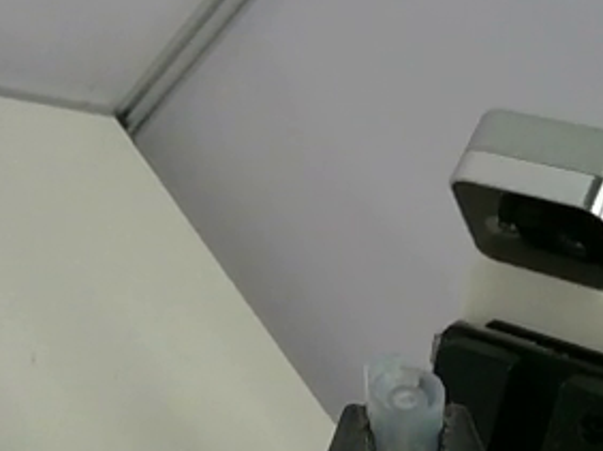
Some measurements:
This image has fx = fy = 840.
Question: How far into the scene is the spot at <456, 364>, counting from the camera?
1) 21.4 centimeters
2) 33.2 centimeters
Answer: 1

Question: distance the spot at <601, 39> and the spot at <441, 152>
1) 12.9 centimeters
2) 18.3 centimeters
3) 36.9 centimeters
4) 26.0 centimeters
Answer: 2

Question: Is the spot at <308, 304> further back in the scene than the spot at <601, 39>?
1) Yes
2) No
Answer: 1

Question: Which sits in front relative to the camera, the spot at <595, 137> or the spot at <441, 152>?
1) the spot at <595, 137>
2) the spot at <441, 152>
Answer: 1

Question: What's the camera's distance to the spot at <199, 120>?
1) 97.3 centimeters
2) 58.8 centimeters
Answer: 1

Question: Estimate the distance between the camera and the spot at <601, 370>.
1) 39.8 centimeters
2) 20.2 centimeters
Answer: 2

